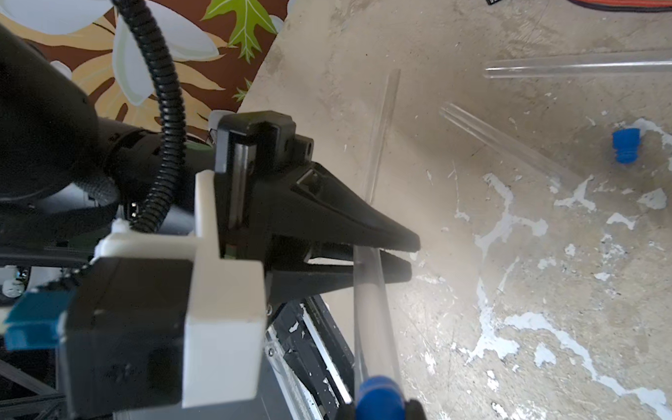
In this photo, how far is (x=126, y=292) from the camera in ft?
0.294

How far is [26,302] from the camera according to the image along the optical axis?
96 millimetres

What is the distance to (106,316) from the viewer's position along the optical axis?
83mm

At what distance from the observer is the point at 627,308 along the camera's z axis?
202mm

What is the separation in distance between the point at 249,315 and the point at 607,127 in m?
0.282

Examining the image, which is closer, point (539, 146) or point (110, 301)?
point (110, 301)

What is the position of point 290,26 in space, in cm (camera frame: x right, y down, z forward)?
(-6.9, -27.7, 57.8)

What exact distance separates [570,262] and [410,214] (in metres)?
0.151

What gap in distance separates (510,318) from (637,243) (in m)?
0.101

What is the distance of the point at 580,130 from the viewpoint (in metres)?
0.245

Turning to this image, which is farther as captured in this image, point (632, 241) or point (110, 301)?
point (632, 241)

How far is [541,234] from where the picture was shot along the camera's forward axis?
0.250 metres

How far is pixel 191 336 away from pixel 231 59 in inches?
25.38

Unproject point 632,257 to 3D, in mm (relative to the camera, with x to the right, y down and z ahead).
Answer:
(206, 31, 206)

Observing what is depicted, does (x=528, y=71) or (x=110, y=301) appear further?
(x=528, y=71)

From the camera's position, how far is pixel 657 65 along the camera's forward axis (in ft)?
0.712

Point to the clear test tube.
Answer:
[373, 328]

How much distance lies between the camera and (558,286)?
234mm
